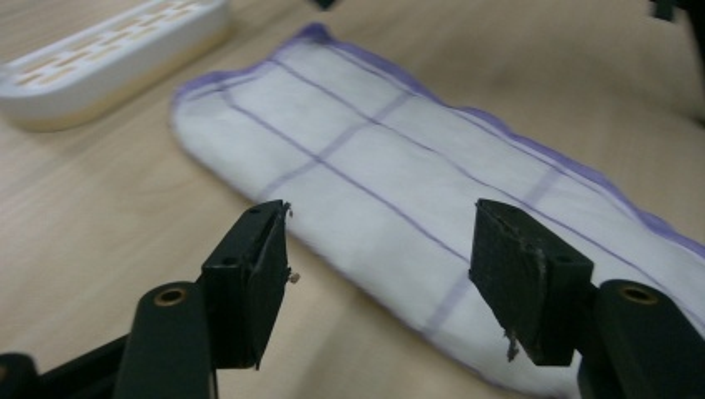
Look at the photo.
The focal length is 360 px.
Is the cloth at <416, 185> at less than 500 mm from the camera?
yes
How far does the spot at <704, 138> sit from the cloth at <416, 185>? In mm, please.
200 mm
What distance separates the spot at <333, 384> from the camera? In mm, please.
135 mm
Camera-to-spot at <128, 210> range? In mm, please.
177 mm
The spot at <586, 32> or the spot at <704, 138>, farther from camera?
the spot at <586, 32>
